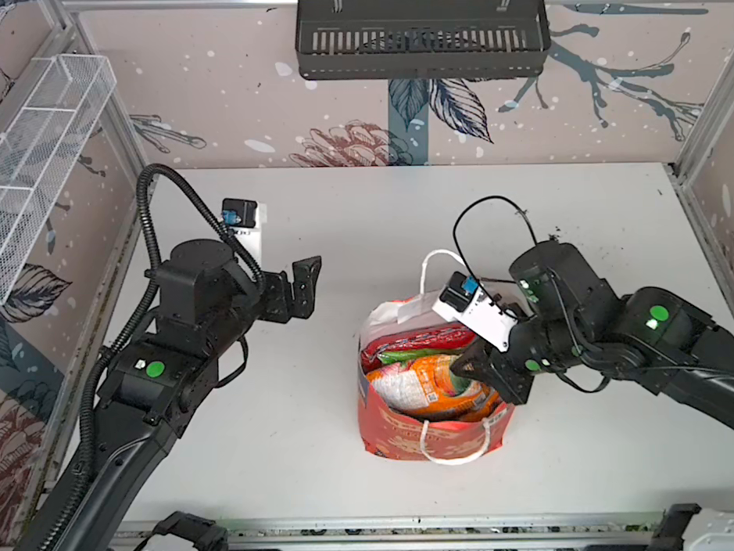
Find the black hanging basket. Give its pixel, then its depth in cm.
(398, 37), 107.7 cm
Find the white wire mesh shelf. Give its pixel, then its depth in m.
(12, 201), 0.773 m
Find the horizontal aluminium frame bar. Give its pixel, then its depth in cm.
(428, 2), 93.2 cm
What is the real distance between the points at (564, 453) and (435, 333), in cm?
30.2
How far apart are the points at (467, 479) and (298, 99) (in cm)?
75.8
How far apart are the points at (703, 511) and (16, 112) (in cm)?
103.9
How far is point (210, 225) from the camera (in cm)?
60.8
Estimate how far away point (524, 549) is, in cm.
78.0
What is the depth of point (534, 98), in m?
1.149
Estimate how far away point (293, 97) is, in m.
1.140
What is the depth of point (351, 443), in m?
0.867
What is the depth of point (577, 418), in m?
0.893
